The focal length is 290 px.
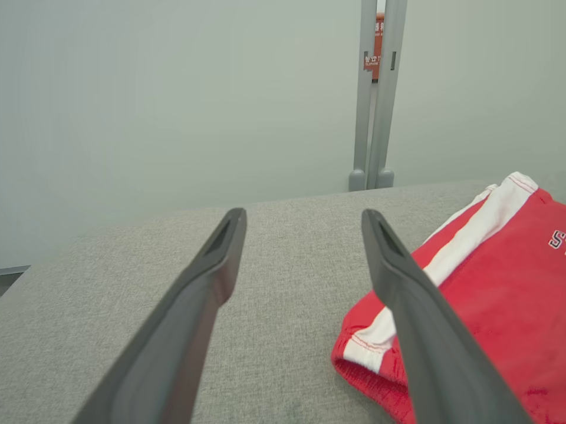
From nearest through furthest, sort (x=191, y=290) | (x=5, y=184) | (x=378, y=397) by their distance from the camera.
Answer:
(x=191, y=290)
(x=378, y=397)
(x=5, y=184)

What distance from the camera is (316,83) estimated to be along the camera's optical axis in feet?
1.924

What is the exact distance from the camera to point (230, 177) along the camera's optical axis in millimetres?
687

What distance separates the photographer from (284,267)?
277 millimetres

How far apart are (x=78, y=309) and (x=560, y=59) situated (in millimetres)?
962

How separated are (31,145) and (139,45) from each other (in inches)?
12.72

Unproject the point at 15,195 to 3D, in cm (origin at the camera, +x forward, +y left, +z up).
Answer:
(66.1, 61.5, 3.9)

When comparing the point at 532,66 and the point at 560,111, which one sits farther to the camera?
the point at 560,111

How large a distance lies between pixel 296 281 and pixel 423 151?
1.877ft

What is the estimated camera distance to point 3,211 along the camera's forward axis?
68.0cm

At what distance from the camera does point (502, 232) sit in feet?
0.861

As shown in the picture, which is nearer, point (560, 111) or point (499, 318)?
point (499, 318)

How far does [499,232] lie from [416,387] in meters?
0.267

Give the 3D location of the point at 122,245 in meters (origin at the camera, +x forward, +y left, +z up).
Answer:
(0.339, 0.184, -0.039)

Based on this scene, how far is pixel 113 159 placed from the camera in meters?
0.638

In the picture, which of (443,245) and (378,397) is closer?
(378,397)

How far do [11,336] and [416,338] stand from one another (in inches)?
13.37

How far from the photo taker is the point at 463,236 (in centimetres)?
24.6

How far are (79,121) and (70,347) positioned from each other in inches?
20.40

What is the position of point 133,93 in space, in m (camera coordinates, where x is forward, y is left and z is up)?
(0.566, 0.295, 0.236)

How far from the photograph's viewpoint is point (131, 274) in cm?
29.6

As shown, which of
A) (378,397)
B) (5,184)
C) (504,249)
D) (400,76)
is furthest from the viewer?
(5,184)

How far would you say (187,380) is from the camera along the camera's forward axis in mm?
64
